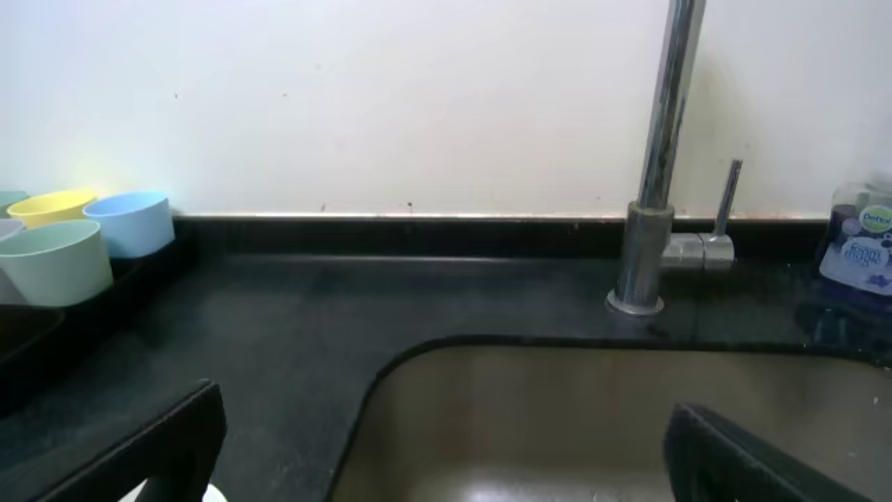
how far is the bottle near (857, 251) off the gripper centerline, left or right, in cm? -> 30.7 cm right
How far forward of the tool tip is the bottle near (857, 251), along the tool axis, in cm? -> About 24.8 cm
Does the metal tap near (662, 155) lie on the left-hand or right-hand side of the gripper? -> Right
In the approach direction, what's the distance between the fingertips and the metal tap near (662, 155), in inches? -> About 9.9 in
